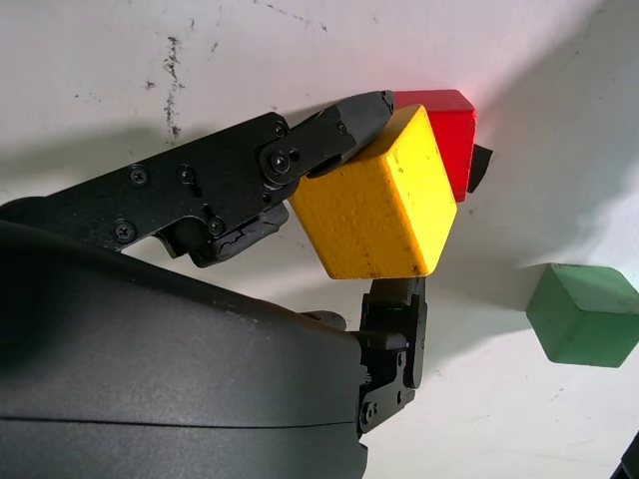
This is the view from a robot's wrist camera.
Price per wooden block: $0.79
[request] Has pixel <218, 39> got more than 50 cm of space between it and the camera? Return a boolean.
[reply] false
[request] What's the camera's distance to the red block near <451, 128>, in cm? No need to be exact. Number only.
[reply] 18
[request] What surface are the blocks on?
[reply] They are on a white surface with dark scuff marks.
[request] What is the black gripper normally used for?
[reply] Grasping and moving objects
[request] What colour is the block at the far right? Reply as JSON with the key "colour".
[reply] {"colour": "green"}
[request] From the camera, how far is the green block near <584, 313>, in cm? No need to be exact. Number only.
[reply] 23
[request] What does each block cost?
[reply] Each block costs $0.79.
